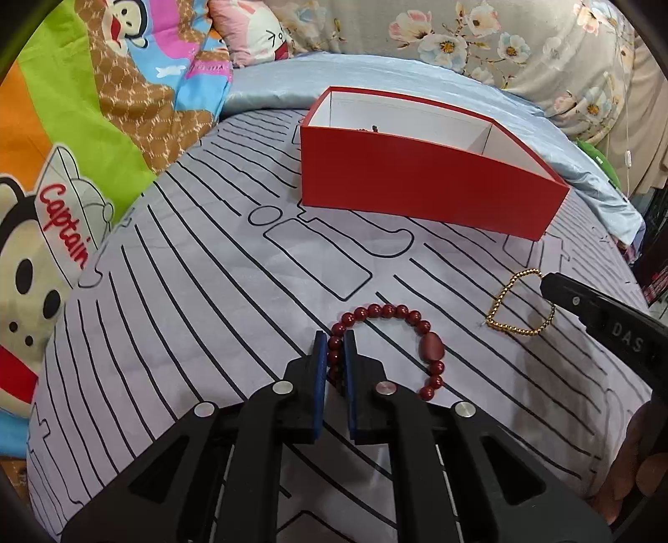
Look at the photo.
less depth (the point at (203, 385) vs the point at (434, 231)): the point at (203, 385)
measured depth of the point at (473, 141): 28.7 centimeters
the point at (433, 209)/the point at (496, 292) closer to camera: the point at (496, 292)
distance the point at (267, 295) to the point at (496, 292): 15.1 centimeters
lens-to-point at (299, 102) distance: 34.8 centimeters
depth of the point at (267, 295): 14.3 centimeters
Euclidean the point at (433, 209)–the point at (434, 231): 1.7 centimeters
